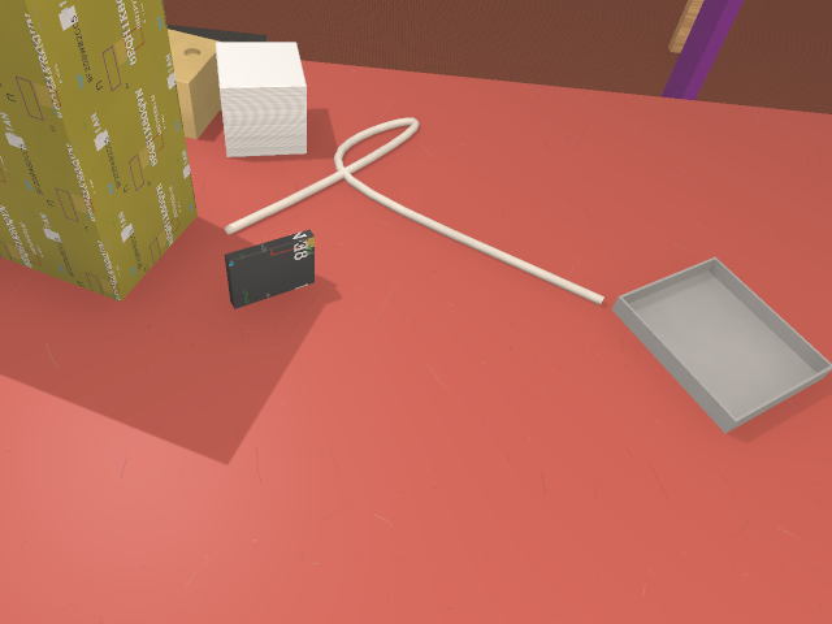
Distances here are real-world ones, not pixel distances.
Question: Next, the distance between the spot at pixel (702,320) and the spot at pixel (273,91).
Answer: 0.354 m

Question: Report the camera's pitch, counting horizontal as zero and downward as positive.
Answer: 49 degrees

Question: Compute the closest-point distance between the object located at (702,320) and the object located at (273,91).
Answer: 0.270 m

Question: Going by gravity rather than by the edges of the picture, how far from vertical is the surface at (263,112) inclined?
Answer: 0 degrees

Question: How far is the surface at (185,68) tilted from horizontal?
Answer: 0 degrees

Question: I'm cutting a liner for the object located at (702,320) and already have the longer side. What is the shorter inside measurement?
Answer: 0.094 m

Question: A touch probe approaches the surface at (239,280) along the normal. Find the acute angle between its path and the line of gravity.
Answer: 90 degrees

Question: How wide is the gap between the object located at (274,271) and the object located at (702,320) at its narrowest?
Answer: 0.210 m

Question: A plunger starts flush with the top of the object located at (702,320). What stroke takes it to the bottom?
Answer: 0.012 m

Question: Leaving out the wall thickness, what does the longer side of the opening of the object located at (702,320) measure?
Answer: 0.108 m

